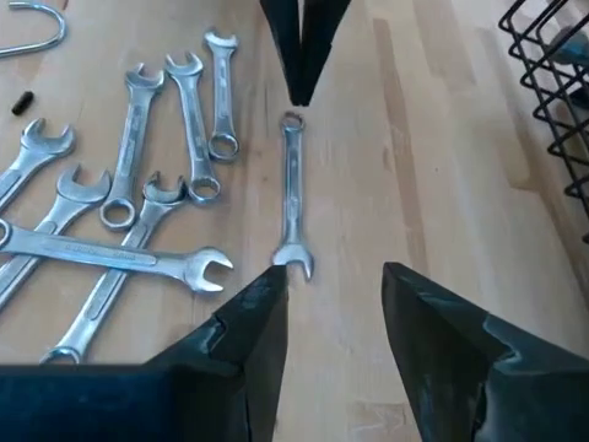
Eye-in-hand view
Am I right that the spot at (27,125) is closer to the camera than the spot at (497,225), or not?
Yes
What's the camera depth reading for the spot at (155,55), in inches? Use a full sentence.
Looking through the camera, the spot at (155,55) is about 9.8 in away.
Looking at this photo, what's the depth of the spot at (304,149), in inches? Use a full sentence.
The spot at (304,149) appears at a camera distance of 9.6 in.
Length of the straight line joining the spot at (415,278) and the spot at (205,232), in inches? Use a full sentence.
Measured in 3D, the distance from the spot at (415,278) to the spot at (205,232) is 5.2 in.
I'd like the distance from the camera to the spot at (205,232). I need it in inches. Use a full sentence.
The camera's distance to the spot at (205,232) comes out to 7.9 in.
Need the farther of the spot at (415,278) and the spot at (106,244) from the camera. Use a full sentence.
Checking the spot at (415,278) against the spot at (106,244), the farther from the camera turns out to be the spot at (106,244).
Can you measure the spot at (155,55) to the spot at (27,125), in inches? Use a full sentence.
The real-world distance between the spot at (155,55) and the spot at (27,125) is approximately 3.5 in.
